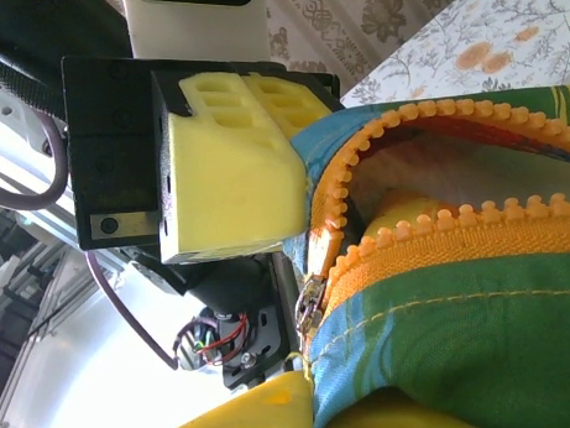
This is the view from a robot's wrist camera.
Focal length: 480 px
The image puts the surface at (487,382) at a depth of 64 millimeters.
Looking through the camera, the surface at (501,410) is about 64 millimeters away.
From the camera, the surface at (29,141) is more distant than the surface at (329,224) by 219 millimeters.
Taking depth into account, the surface at (29,141) and the surface at (487,382) are 319 millimeters apart.
Relative to the camera, the surface at (524,346) sits at a depth of 62 millimeters.
Taking depth into account, the surface at (524,346) and the surface at (135,194) are 137 millimeters apart.
